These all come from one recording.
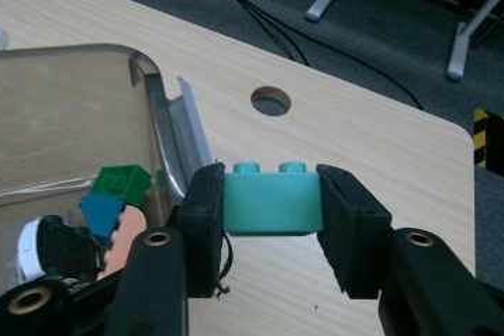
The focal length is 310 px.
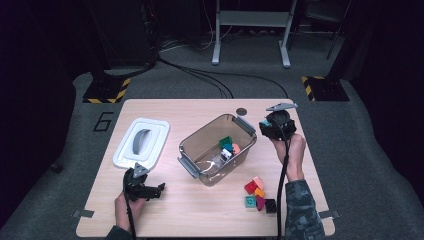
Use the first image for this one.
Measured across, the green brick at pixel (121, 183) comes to 3.0 centimetres.
